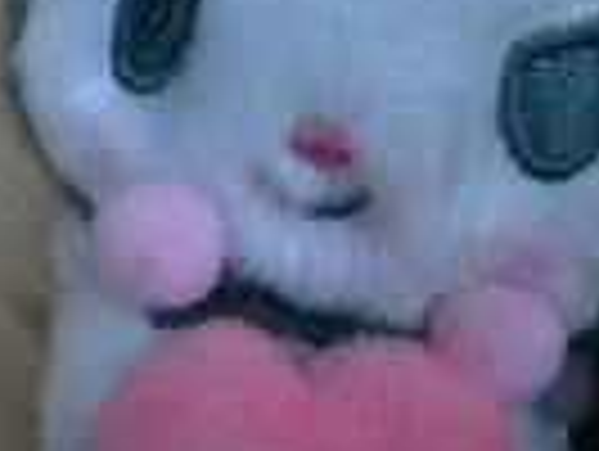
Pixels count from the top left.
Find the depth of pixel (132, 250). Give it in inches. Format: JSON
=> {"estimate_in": 3}
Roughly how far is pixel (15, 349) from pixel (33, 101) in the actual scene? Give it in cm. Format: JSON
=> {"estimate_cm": 5}
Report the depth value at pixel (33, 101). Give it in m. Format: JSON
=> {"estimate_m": 0.07}
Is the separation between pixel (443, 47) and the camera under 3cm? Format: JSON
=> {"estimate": false}
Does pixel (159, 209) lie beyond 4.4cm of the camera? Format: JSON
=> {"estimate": true}
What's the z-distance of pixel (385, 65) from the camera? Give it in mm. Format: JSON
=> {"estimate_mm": 73}
